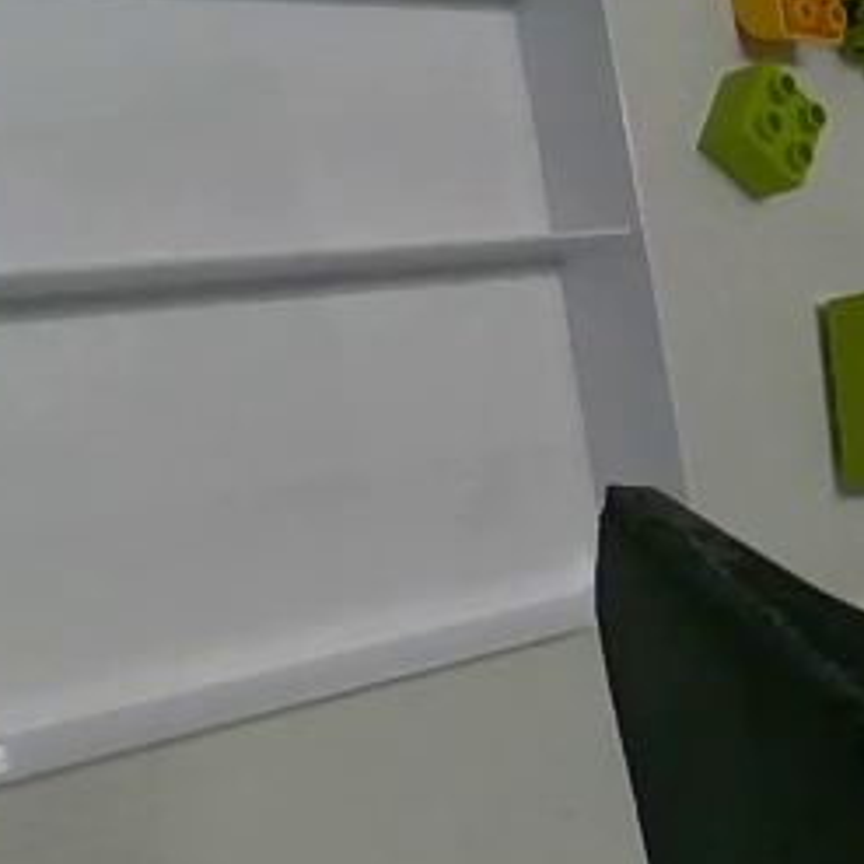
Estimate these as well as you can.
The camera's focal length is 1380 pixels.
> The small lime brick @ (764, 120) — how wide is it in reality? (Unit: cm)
Measured across, the small lime brick @ (764, 120) comes to 3.9 cm.
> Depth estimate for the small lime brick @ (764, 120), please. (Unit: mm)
The distance from the camera to the small lime brick @ (764, 120) is 440 mm.
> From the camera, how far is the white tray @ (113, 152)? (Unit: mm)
The range from the camera to the white tray @ (113, 152) is 342 mm.
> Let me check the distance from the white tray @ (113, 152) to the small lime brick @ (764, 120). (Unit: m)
A straight line from the white tray @ (113, 152) to the small lime brick @ (764, 120) would be 0.223 m long.
